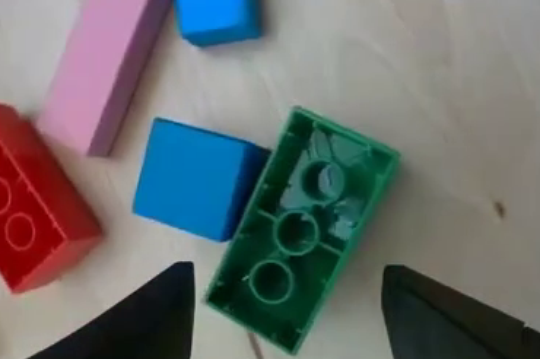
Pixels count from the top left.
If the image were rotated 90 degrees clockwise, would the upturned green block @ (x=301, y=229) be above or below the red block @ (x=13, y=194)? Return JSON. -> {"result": "below"}
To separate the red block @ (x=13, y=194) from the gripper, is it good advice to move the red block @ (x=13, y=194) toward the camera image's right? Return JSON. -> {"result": "no"}
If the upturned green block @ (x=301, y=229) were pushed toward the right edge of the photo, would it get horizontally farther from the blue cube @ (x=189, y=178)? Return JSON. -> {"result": "yes"}
